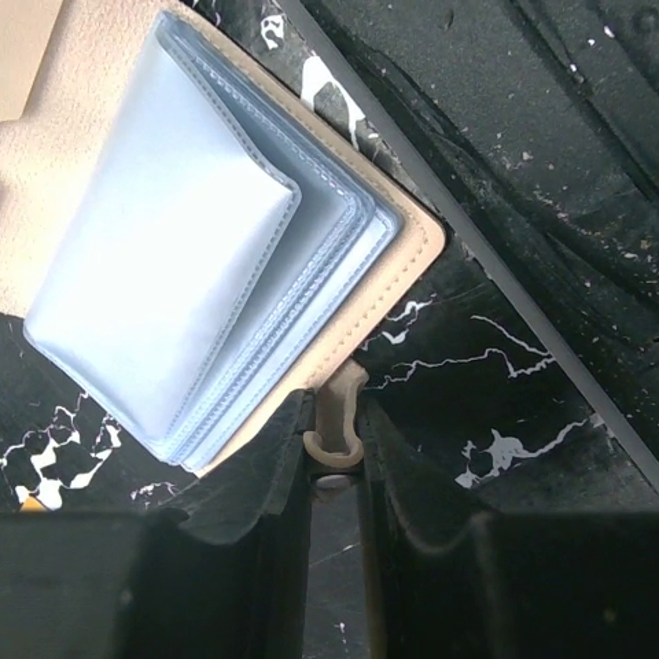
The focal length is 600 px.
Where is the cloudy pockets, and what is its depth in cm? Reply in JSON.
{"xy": [169, 275], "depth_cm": 13.8}
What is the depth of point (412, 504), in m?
0.078
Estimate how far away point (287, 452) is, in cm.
10.2
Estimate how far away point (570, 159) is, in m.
0.122
